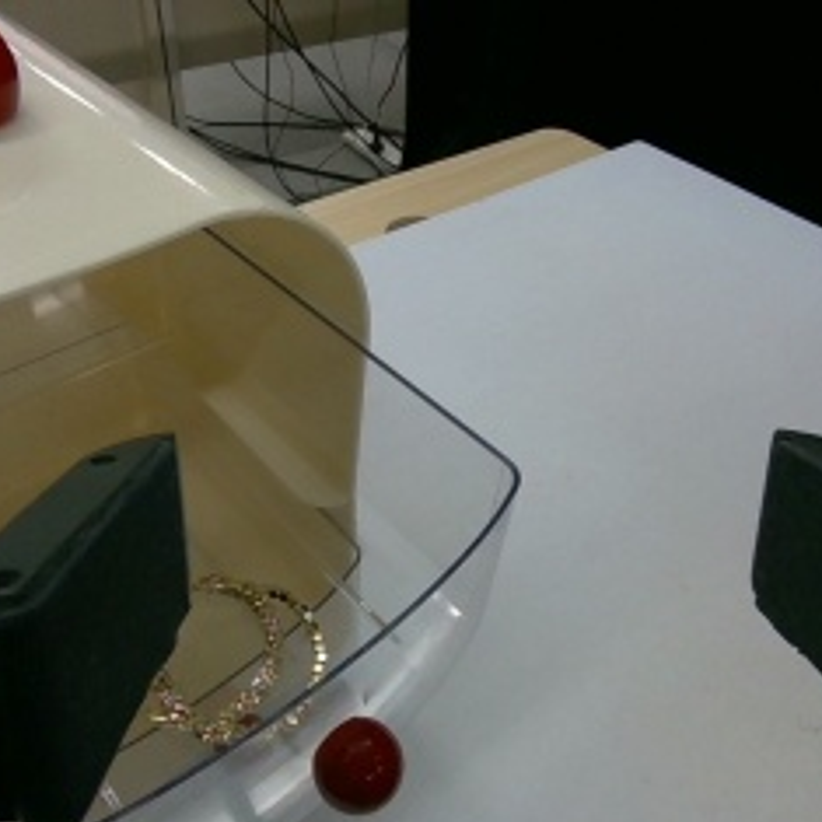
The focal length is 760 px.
Q1. What would you say the width of the small red knob @ (358, 764) is?
A1. 1.6 cm

